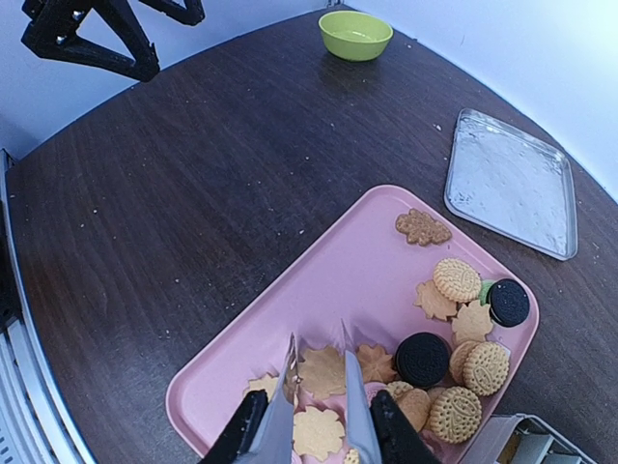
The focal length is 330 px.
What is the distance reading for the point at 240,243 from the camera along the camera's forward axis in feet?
1.00

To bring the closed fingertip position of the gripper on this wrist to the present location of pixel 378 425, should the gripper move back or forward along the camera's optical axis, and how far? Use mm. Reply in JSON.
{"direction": "back", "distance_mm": 20}

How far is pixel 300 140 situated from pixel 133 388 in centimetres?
31.1

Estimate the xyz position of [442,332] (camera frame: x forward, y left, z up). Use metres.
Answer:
(0.265, -0.114, -0.091)

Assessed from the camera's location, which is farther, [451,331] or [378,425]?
[451,331]

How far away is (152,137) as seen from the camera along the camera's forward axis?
0.37 meters

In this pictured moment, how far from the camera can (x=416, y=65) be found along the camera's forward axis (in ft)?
1.54

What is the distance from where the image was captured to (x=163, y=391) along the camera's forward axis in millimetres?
233

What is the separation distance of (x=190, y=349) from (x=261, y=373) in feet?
0.21

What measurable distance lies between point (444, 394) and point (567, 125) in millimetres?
464

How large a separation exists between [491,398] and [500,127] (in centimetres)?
35.8

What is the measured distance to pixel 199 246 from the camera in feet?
0.98

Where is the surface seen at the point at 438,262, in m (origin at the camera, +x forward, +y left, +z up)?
(0.299, -0.120, -0.032)

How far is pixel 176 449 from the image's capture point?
210mm

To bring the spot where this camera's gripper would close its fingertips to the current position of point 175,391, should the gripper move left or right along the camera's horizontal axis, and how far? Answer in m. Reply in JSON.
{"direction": "left", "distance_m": 0.114}

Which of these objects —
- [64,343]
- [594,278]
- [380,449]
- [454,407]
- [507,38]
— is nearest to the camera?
[380,449]

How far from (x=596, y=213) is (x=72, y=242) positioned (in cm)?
67.4

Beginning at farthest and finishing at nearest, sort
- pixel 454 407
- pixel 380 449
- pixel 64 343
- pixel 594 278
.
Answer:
pixel 594 278, pixel 64 343, pixel 454 407, pixel 380 449

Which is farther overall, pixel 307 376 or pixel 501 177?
pixel 501 177

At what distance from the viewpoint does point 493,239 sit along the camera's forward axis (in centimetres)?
31.9

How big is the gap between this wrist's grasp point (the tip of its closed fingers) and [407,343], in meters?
0.18

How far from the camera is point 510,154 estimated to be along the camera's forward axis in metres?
0.38

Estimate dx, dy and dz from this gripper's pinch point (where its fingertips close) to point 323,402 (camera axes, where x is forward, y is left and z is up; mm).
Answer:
(143, -6, -82)

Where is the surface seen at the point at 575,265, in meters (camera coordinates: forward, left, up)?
(0.307, -0.315, -0.043)

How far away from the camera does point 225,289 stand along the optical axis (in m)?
0.28

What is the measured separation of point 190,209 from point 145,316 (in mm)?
117

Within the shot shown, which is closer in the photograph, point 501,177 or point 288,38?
point 501,177
